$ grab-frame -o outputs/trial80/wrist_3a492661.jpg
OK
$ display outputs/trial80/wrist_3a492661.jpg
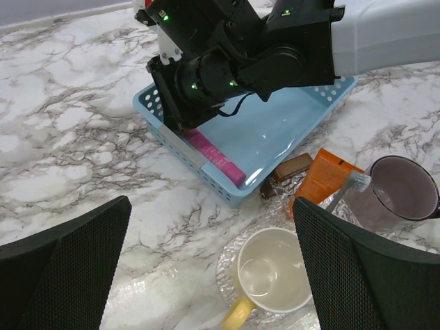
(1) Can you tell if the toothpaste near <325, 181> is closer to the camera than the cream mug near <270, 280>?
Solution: yes
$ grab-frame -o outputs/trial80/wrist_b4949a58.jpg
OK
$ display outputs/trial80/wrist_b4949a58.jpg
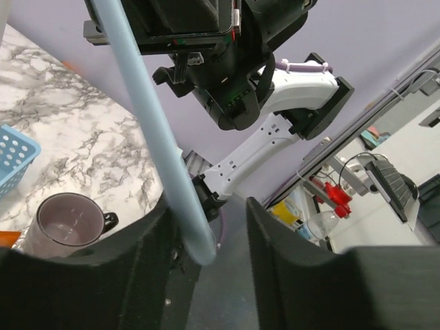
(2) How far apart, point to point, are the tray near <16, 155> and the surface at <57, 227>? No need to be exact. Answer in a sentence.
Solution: It's about 133 mm.
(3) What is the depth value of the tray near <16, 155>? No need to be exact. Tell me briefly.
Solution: 437 mm or so.
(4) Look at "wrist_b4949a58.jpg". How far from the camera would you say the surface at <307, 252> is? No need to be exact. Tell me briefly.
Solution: Close to 73 mm.
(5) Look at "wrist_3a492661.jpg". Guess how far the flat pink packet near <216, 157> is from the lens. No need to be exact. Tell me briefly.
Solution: Estimated at 406 mm.
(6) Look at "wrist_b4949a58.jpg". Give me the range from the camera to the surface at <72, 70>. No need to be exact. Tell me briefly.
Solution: Roughly 796 mm from the viewpoint.
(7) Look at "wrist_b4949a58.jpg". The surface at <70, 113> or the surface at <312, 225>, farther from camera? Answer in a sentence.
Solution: It would be the surface at <312, 225>.
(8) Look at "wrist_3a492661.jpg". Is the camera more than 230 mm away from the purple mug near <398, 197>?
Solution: yes
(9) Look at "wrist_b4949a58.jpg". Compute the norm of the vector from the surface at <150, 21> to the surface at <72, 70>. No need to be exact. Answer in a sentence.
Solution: My estimate is 812 mm.
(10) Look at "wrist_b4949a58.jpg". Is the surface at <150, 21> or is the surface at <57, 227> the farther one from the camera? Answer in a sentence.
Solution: The surface at <57, 227> is farther.
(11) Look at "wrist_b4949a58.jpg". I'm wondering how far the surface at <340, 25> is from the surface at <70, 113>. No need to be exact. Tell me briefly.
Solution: Around 681 mm.
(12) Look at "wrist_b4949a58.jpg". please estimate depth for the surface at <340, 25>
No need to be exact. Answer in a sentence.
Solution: I'd estimate 646 mm.
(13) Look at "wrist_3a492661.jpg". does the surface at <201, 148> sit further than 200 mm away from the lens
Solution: yes
